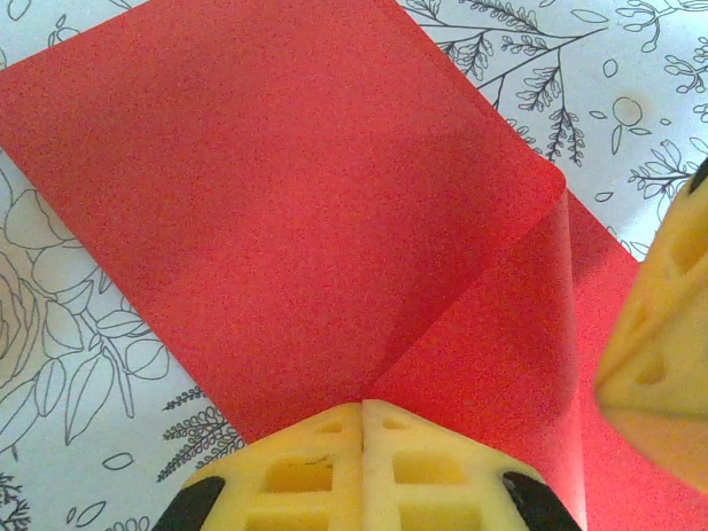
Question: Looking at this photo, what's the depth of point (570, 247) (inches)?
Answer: 4.4

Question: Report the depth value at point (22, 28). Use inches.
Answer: 4.2

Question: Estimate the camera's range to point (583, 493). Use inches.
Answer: 3.8

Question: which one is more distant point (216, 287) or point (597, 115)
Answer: point (597, 115)

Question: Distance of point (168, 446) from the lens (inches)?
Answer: 3.6

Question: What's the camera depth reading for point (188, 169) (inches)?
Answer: 4.1

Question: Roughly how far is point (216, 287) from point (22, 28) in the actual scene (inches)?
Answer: 3.1

